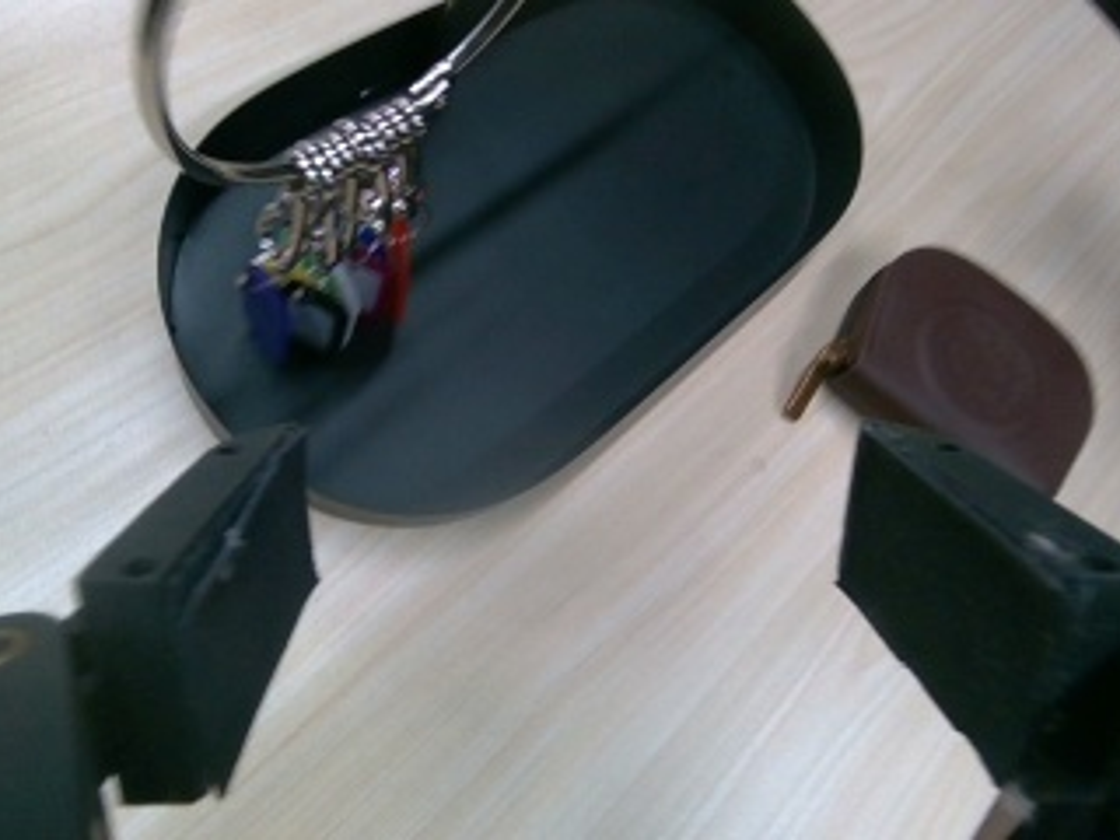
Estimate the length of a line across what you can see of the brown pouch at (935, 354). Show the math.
Real size ≈ 10.8 cm
Opposite edges: (840, 327), (1089, 398)
Size in the image = √((1089 − 840)² + (398 − 327)²) = 259 px
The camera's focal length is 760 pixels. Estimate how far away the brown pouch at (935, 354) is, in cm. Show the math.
Depth = focal length × real size ÷ size in the image = 760 × 10.8 ÷ 259 = 31.7 cm
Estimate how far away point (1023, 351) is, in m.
0.31
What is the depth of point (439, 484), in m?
0.25
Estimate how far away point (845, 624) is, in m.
0.28
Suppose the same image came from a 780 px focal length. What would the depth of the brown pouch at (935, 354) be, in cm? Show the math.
Depth = focal length × real size ÷ size in the image = 780 × 10.8 ÷ 259 = 32.5 cm
